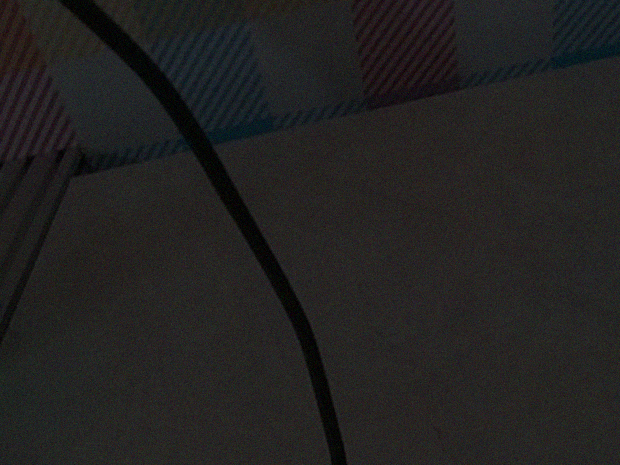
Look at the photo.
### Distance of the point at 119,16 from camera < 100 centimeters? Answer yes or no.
yes

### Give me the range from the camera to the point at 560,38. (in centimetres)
61.2

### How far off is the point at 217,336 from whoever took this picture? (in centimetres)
35.9

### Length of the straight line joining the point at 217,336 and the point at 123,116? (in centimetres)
32.5

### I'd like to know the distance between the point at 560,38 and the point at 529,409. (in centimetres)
43.7

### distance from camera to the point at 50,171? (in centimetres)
59.3

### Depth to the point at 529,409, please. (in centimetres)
27.6

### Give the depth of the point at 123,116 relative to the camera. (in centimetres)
61.8

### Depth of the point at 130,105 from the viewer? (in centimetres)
61.4

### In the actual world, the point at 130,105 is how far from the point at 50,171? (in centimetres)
8.9

